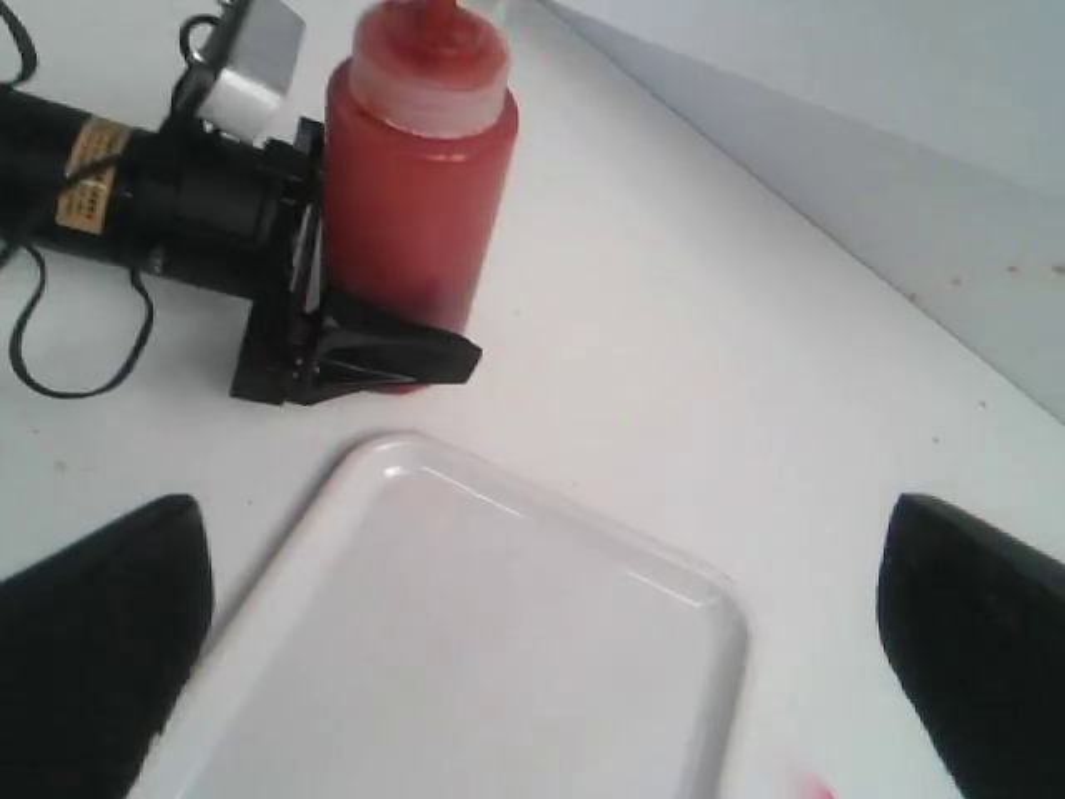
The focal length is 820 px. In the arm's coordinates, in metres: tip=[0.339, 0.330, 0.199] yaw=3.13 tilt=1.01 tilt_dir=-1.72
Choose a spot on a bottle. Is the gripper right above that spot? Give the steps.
Bottle: pixel (418, 200)
Where the gripper would land: below the image
Error right in the image ≈ -0.022 m
Error up in the image ≈ 0.174 m
Image right, in the arm's axes = (cos(yaw), sin(yaw)) = (cos(3.13), sin(3.13)) = (-1.000, 0.012)
Image up, in the arm's axes = (-sin(yaw), cos(yaw)) = (-0.012, -1.000)
Move = error right * image right + error up * image up = -0.022 * (-1.000, 0.012) + 0.174 * (-0.012, -1.000) = (0.020, -0.174) m
Goal = tip + move = (0.339, 0.330) + (0.020, -0.174) = (0.359, 0.156) m
Length of the move = sqrt(0.020^2 + (-0.174)^2) = 0.175 m
Lined up (within 0.02 m)? 0.175 >= 0.02, so no
